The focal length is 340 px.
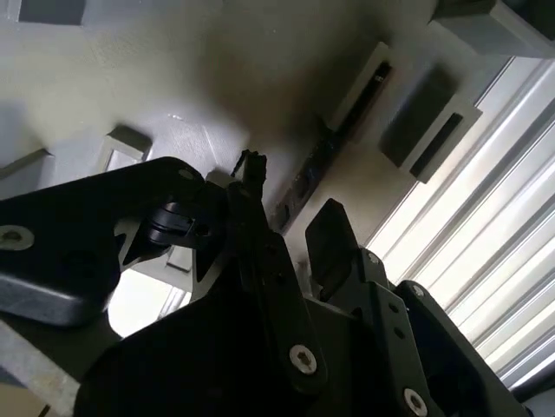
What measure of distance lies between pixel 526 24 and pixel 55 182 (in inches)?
7.76

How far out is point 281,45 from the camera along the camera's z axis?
0.458 feet

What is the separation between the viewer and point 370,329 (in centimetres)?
8.1

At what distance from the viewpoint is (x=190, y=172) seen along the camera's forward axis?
0.358ft

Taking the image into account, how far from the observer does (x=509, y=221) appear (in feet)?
0.626

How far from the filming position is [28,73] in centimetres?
14.1

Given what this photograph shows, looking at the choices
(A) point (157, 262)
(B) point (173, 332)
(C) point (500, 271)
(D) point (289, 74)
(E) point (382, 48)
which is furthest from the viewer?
(C) point (500, 271)

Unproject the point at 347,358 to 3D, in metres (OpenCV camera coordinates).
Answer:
(0.016, 0.033, 0.076)

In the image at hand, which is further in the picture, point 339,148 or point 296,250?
point 296,250

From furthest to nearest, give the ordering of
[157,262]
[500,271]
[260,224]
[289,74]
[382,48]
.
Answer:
1. [500,271]
2. [157,262]
3. [289,74]
4. [382,48]
5. [260,224]

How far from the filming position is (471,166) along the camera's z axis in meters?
0.175

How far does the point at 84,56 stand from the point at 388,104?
130mm

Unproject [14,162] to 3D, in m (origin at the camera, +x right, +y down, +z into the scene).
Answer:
(-0.110, -0.019, 0.143)

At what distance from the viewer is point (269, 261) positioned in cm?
8.4

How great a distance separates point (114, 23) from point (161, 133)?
0.149 feet

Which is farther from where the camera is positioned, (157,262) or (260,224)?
(157,262)

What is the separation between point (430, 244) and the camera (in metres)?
0.196

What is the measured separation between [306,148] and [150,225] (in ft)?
0.286

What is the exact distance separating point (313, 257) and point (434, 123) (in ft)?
0.234

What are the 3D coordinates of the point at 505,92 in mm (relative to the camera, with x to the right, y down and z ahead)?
(106, -54, 158)

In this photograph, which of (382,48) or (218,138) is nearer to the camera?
(382,48)

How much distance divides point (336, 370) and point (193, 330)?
3.1 cm

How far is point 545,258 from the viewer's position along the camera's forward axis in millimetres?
203
